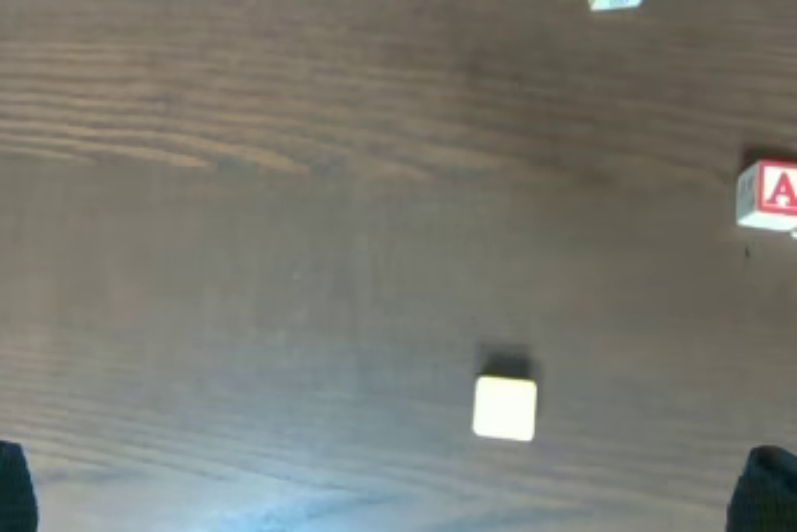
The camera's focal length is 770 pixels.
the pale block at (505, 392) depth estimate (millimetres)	394
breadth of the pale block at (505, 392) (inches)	1.2
